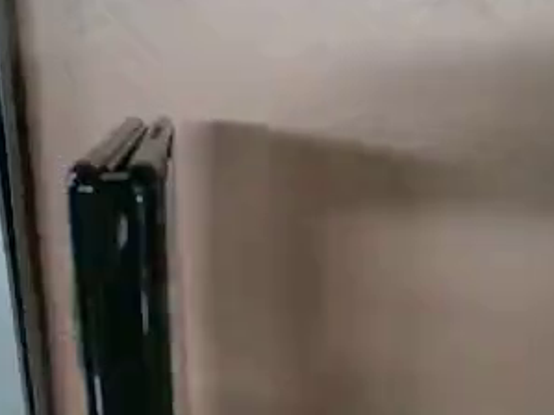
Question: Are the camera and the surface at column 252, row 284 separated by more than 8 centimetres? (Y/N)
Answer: Y

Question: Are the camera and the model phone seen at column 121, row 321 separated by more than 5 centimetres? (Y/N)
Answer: Y

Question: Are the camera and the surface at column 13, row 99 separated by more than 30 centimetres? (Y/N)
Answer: N

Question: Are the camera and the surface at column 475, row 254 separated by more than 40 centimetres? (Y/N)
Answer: N

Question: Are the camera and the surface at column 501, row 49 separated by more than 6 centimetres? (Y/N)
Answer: Y

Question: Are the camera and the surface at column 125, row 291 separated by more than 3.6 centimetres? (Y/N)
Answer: Y

